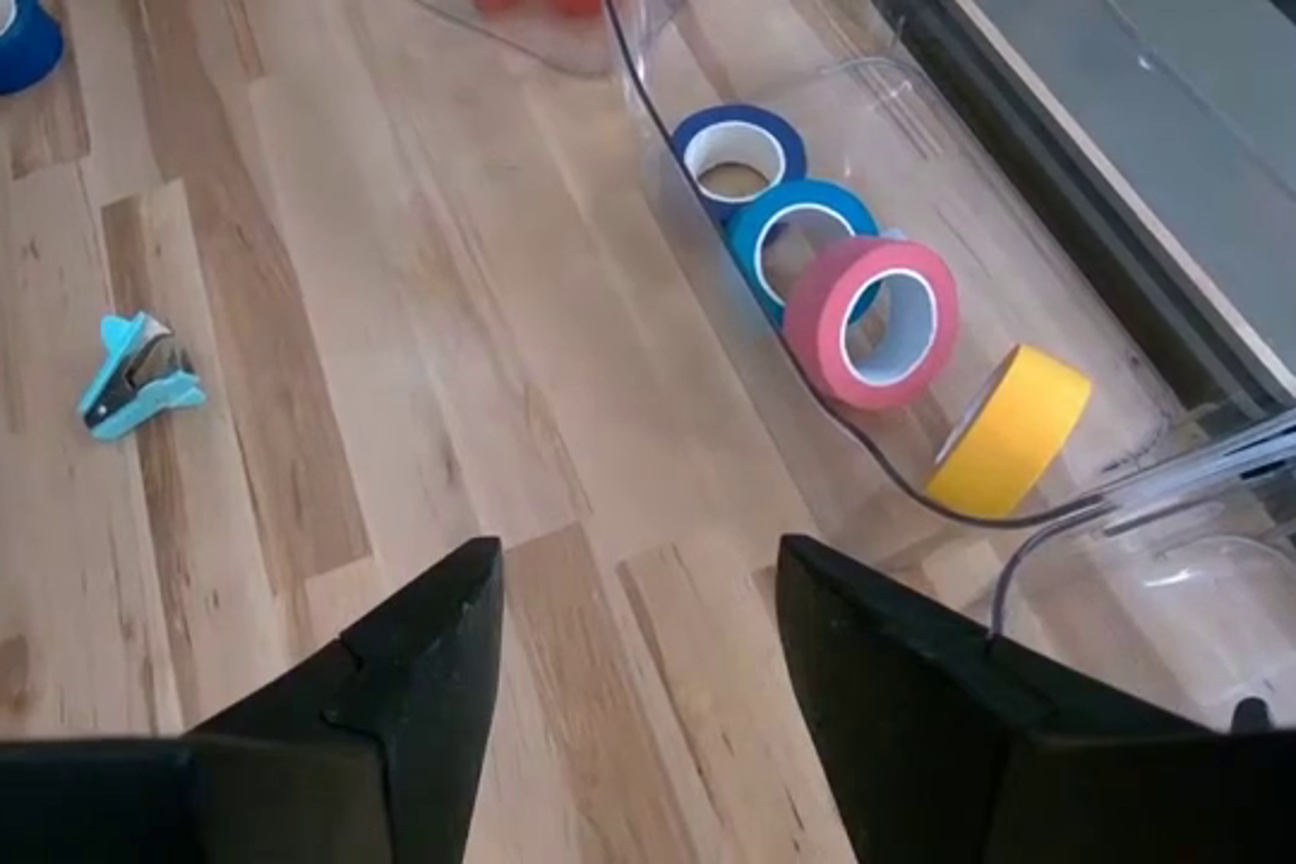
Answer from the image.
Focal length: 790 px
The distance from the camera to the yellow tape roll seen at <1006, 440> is 10 inches.
